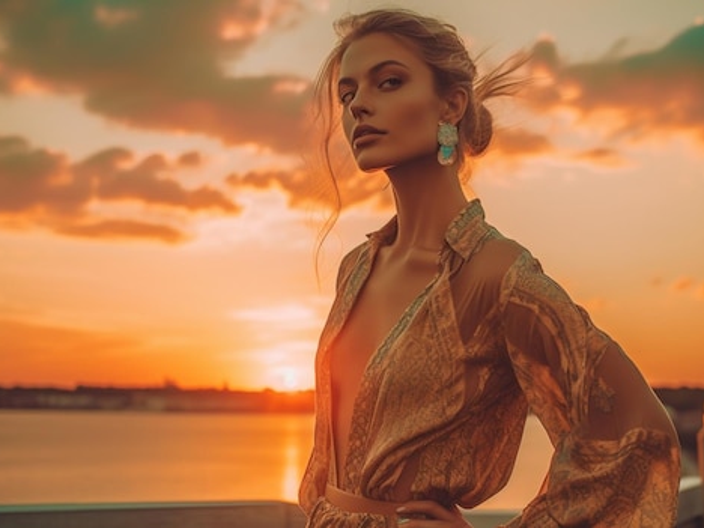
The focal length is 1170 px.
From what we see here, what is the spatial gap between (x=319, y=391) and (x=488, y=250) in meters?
0.43

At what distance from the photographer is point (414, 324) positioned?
81.0 inches

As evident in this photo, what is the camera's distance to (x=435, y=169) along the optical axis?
221cm

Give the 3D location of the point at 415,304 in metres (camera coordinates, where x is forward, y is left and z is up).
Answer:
(2.11, -0.12, -0.07)

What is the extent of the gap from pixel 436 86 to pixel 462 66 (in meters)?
0.07

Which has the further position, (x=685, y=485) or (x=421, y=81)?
(x=685, y=485)

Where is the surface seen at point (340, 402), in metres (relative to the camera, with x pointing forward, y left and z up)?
(2.19, 0.02, -0.26)

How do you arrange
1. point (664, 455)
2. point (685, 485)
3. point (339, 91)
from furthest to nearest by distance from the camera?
point (685, 485) > point (339, 91) > point (664, 455)

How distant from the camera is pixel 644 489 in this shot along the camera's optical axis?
189cm

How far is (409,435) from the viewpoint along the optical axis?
196 cm

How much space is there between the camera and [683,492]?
875 cm

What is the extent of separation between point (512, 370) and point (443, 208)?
1.15ft

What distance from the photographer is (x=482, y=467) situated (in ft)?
6.66

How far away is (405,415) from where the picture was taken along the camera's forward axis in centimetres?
200

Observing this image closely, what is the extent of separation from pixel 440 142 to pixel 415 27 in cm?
22

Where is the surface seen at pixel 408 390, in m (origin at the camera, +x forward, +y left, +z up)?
(2.01, -0.10, -0.22)

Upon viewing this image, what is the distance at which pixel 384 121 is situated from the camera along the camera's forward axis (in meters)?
2.14

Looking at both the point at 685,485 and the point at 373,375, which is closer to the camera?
the point at 373,375

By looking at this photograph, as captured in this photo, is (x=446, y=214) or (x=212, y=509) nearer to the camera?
(x=446, y=214)

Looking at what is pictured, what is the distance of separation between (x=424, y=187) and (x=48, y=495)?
204 feet

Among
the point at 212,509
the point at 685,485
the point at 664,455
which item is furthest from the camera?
the point at 685,485

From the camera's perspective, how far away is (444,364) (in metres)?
2.01

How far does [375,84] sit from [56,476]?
7436 cm
